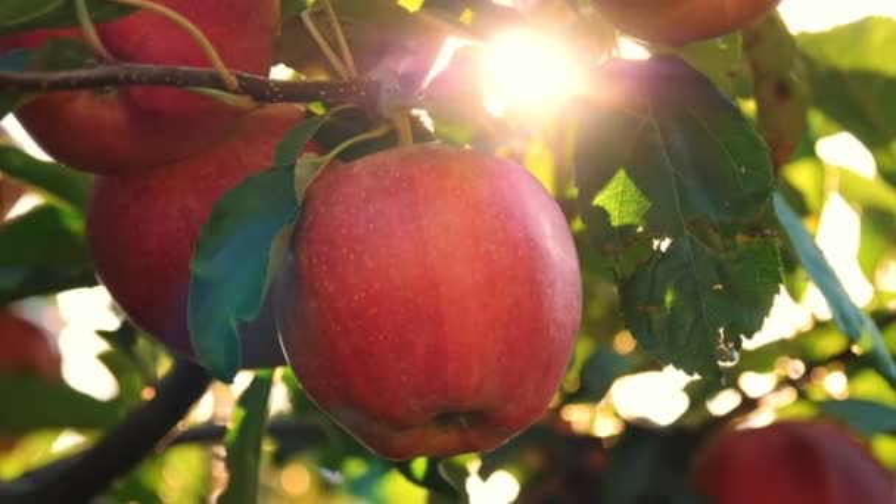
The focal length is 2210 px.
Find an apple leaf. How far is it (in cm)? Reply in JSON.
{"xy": [678, 211], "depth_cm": 59.9}
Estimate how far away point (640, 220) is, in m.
0.61
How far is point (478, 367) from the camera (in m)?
0.52
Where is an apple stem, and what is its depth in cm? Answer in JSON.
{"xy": [324, 46], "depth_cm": 56.9}
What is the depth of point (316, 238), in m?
0.53
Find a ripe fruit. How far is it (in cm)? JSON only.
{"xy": [431, 298], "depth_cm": 52.0}
